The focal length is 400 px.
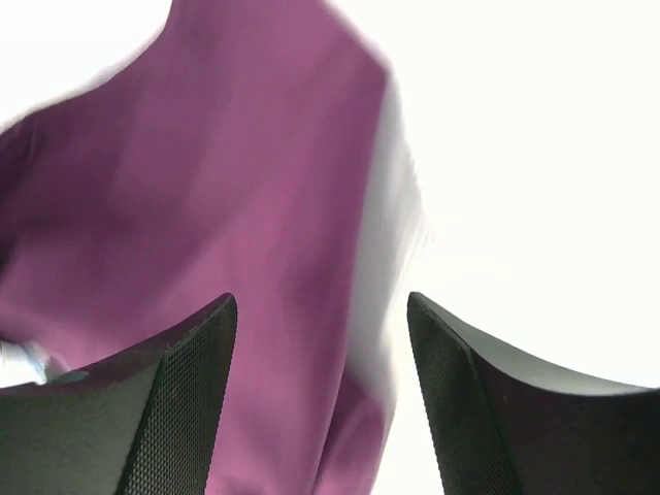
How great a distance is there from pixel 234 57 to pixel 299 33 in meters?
0.044

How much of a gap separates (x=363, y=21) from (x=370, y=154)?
0.057 metres

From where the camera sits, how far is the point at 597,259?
0.484 ft

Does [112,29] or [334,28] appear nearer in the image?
[334,28]

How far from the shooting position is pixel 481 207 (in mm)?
166

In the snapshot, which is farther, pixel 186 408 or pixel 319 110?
pixel 319 110

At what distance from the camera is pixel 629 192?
0.137 metres

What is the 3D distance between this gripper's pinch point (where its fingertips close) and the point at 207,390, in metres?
0.053

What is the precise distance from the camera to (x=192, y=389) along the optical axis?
0.099 m

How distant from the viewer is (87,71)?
0.303m

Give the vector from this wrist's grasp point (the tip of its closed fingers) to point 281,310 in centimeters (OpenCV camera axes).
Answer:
(-2.5, 1.7, 8.2)

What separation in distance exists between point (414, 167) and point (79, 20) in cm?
28.0

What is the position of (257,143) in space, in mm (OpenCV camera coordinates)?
(-38, -56, 221)

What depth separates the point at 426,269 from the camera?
189 millimetres

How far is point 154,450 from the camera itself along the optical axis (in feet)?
0.253

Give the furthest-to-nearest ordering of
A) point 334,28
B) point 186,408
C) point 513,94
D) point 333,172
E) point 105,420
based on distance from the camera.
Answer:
1. point 333,172
2. point 334,28
3. point 513,94
4. point 186,408
5. point 105,420

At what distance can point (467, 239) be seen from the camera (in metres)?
0.174

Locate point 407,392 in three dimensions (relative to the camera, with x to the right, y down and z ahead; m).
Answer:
(0.045, 0.079, 0.215)

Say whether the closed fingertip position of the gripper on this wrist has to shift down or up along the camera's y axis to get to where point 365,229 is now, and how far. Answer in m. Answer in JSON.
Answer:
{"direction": "up", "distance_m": 0.028}

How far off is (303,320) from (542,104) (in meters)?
0.156

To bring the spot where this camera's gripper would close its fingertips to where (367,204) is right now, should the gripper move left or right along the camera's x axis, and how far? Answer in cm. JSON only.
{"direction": "right", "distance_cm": 2.2}

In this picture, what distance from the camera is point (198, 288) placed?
0.247m

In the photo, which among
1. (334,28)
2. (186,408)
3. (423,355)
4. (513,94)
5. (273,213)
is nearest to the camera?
(186,408)

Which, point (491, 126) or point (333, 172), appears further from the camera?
point (333, 172)

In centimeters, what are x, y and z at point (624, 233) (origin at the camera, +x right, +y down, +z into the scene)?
(10.7, -0.4, 14.1)

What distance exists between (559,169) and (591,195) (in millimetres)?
14

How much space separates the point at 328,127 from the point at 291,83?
0.030 meters
